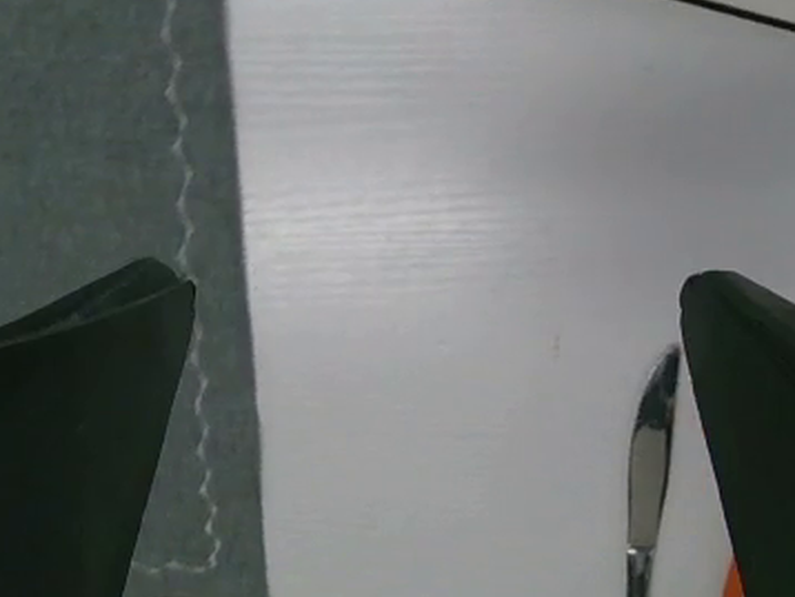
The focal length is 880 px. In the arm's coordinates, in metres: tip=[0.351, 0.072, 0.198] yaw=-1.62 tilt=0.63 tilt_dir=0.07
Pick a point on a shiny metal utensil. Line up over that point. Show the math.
Shiny metal utensil: pixel (658, 402)
Where the gripper would land: (485, 105)
Offset right in the picture ≈ 0.072 m
Offset up in the picture ≈ -0.122 m
Picture right, in the arm's axes = (cos(yaw), sin(yaw)) = (cos(-1.62), sin(-1.62)) = (-0.049, -0.999)
Picture up, in the arm's axes = (-sin(yaw), cos(yaw)) = (0.999, -0.049)
Move = offset right × picture right + offset up × picture up = 0.072 × (-0.049, -0.999) + (-0.122) × (0.999, -0.049) = (-0.125, -0.066) m
Goal = tip + move = (0.351, 0.072) + (-0.125, -0.066) = (0.226, 0.006) m
Distance to move = √((-0.125)² + (-0.066)²) = 0.141 m
Lined up before the move (within 0.02 m)? 0.141 ≥ 0.02, so no
